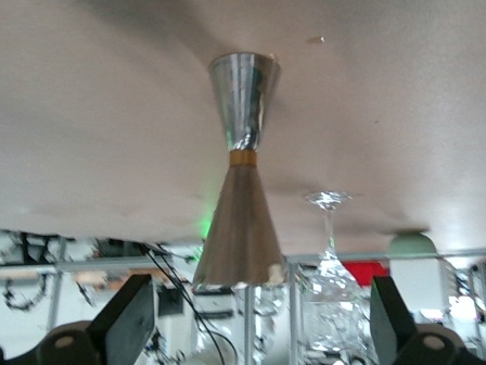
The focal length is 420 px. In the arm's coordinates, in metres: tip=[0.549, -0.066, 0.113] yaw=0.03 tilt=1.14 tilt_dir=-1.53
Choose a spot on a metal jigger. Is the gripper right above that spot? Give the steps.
Metal jigger: at (242, 254)
Spot straight below the gripper: (256, 36)
Offset right in the picture ≈ -0.008 m
Offset up in the picture ≈ -0.014 m
Picture right, in the arm's axes = (cos(yaw), sin(yaw)) = (cos(0.03), sin(0.03)) = (1.000, 0.030)
Picture up, in the arm's axes = (-sin(yaw), cos(yaw)) = (-0.030, 1.000)
Move = offset right * picture right + offset up * picture up = -0.008 * (1.000, 0.030) + (-0.014) * (-0.030, 1.000) = (-0.008, -0.014) m
New position = tip + move = (0.549, -0.066) + (-0.008, -0.014) = (0.541, -0.080) m
Distance to move = sqrt((-0.008)^2 + (-0.014)^2) = 0.016 m
Lined up (within 0.02 m)? 0.016 < 0.02, so yes
